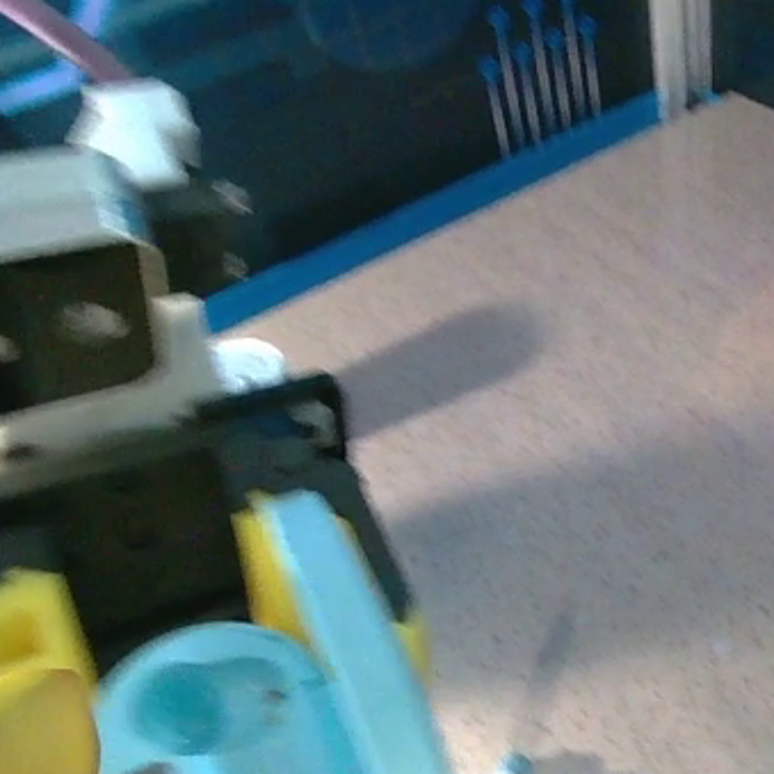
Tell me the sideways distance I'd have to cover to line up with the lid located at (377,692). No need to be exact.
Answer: Left 2 centimeters
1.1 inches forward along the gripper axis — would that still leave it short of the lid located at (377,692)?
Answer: No
